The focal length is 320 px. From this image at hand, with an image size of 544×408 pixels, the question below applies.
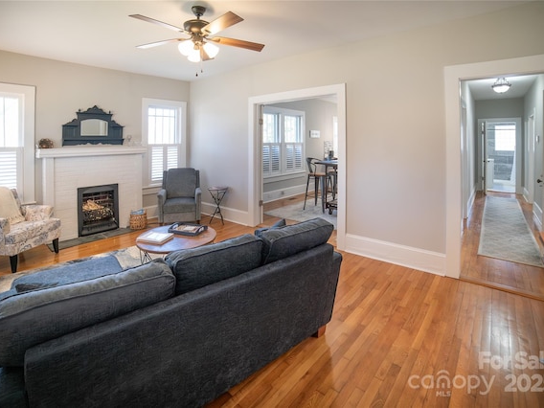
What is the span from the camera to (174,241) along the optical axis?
10.4ft

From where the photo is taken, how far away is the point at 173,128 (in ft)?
21.1

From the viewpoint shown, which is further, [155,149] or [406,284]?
[155,149]

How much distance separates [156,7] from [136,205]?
136 inches

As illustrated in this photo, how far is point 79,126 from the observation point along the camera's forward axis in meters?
5.03

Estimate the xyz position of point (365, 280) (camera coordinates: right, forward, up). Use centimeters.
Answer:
(99, 341, -81)

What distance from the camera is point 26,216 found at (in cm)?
409

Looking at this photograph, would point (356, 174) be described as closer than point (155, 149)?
Yes

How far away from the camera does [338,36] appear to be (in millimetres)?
3797

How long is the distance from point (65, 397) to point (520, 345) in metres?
2.77

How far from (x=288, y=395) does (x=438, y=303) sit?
1789 millimetres

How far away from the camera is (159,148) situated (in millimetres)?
6184

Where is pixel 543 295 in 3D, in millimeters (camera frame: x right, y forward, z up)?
(2503, 2961, -843)

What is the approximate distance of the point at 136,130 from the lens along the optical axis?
577cm

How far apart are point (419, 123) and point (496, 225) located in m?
3.28

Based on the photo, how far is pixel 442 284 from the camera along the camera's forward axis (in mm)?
3289

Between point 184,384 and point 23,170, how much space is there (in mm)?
4544

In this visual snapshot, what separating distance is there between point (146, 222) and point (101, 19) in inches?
122

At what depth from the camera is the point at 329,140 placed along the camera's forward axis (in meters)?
9.58

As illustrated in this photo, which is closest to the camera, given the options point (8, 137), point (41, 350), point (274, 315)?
point (41, 350)

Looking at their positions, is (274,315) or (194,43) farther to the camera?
(194,43)

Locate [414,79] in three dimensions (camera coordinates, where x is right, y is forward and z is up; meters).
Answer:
(1.58, 3.57, 1.39)

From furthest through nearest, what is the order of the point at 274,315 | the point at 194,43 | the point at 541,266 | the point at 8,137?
1. the point at 8,137
2. the point at 541,266
3. the point at 194,43
4. the point at 274,315
